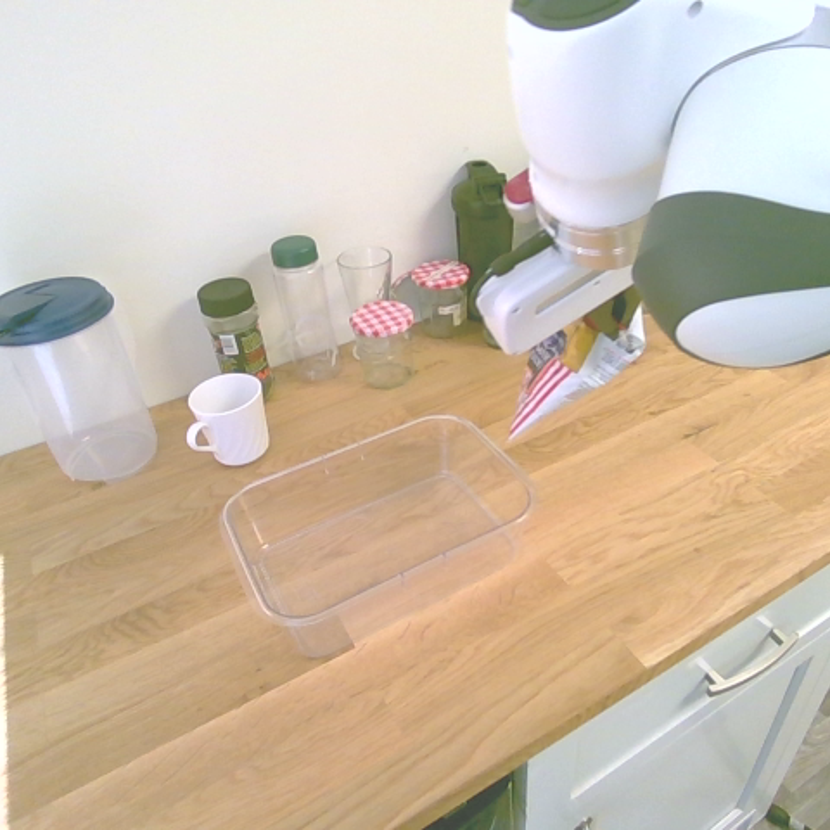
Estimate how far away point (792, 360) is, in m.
0.298
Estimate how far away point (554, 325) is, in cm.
49.3
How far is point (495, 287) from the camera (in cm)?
44.5
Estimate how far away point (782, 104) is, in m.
0.273
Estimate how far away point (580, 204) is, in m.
0.376
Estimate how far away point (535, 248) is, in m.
0.431
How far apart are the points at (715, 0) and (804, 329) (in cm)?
13.8
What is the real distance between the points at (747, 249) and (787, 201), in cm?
2.3
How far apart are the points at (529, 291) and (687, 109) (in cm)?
15.3
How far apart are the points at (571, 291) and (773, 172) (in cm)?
21.0
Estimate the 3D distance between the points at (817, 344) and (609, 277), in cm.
20.7
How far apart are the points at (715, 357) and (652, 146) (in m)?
0.110
